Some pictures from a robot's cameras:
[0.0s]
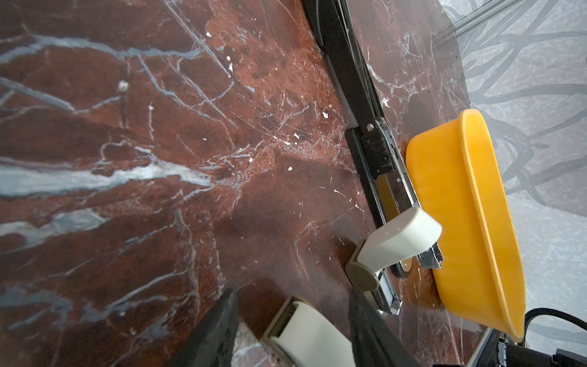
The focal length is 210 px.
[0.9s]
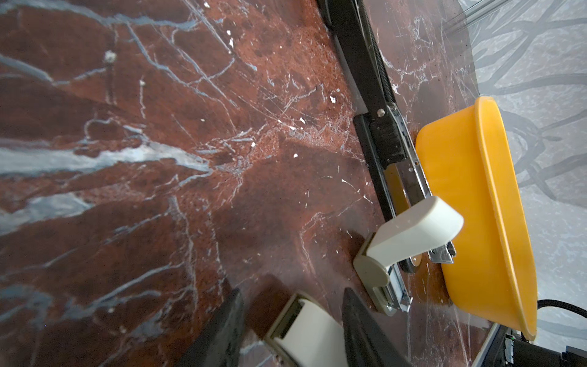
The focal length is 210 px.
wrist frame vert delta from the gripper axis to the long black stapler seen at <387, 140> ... Up: 4 cm
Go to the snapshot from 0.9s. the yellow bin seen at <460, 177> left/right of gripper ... Right
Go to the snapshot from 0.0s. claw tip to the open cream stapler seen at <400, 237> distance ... 7 cm
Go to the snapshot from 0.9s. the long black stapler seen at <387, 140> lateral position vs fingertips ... Right: 8 cm
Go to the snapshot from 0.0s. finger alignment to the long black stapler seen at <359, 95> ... Right: 6 cm, up: 7 cm
